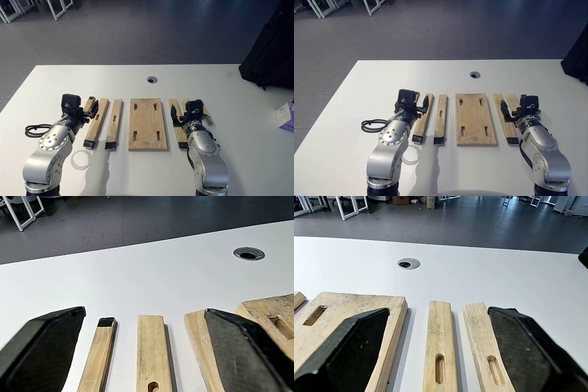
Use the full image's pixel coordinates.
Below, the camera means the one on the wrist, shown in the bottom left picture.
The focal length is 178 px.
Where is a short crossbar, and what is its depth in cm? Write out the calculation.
Pixel: (94, 369)
Opposite edges: (84, 368), (107, 374)
Apparent span = √((107 - 84)² + (374 - 368)²) = 24 px
Actual span ≈ 2.8 cm
Depth = focal length × actual span / apparent span = 178 × 2.8 / 24 = 20.8 cm
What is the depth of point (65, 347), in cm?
7.6
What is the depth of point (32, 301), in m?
0.338
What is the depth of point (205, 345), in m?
0.203
